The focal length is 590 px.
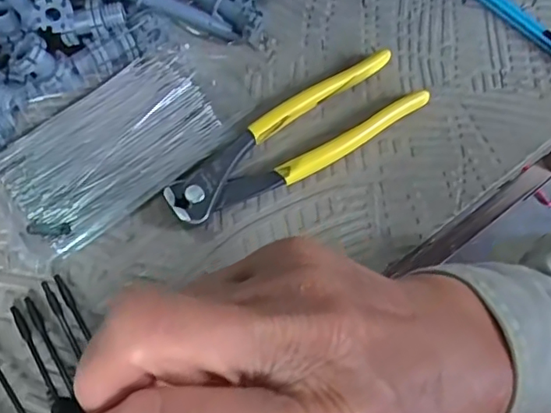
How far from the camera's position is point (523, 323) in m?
0.205

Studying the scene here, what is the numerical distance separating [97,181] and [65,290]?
0.213ft

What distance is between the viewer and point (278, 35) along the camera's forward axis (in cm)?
38.6

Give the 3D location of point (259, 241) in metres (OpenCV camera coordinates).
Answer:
(-0.009, 0.020, 0.328)

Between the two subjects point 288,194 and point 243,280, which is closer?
point 243,280

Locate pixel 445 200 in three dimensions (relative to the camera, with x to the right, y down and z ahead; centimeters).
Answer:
(9.7, -0.3, 34.2)

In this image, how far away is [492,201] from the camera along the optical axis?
1.014 metres

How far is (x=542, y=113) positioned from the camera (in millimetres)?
368

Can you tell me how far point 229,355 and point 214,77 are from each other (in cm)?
26.2

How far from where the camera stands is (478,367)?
0.185 meters

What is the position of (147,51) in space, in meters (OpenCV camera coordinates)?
(-0.081, -0.098, 0.372)

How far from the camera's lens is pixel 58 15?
328 millimetres

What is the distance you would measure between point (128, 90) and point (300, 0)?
0.131 m

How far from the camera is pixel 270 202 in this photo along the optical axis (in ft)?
1.111

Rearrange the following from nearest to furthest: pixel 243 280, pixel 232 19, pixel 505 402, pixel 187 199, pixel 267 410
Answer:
1. pixel 267 410
2. pixel 243 280
3. pixel 505 402
4. pixel 187 199
5. pixel 232 19

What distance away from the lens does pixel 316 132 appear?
359 millimetres

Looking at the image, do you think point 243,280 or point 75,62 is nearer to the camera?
point 243,280

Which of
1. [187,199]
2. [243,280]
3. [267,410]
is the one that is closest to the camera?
[267,410]

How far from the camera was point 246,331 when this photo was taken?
5.30 inches

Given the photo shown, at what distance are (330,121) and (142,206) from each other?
0.124m

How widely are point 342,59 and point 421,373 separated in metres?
0.260

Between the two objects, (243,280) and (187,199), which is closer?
(243,280)

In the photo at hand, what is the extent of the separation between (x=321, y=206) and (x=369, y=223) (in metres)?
0.028
